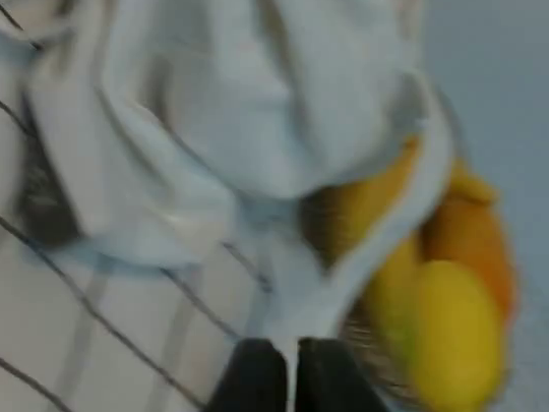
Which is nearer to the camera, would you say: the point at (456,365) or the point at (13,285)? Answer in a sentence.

From the camera's viewpoint, the closer of the point at (456,365) and the point at (13,285) is the point at (13,285).

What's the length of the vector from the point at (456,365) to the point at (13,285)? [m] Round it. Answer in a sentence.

The point at (456,365) and the point at (13,285) sit about 0.27 m from each other.

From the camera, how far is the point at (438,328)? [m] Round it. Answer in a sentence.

In camera coordinates, the point at (438,328) has a depth of 0.49 m.

